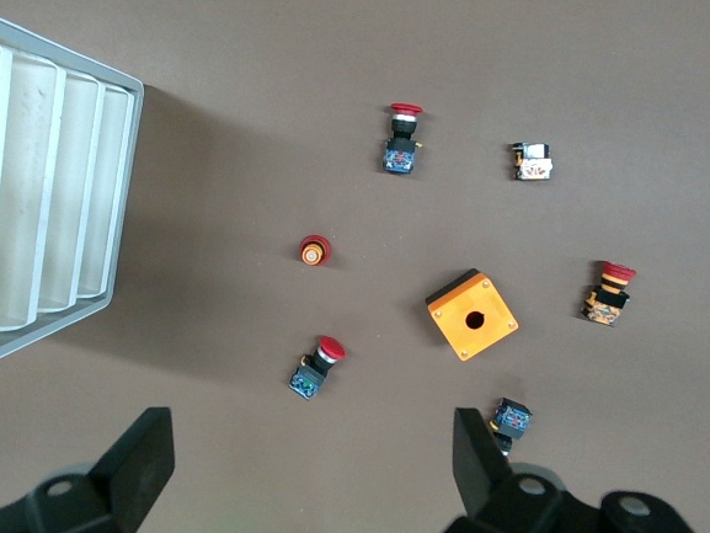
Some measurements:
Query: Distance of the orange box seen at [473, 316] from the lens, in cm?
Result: Approximately 55.5 cm.
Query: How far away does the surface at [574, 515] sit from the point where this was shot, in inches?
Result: 4.1 in, roughly.
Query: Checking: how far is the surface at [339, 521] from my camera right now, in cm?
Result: That's 66.7 cm.
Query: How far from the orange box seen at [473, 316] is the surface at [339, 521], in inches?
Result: 14.0 in
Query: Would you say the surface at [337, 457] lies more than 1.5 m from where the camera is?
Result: no
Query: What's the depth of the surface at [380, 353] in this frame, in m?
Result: About 0.621 m from the camera.
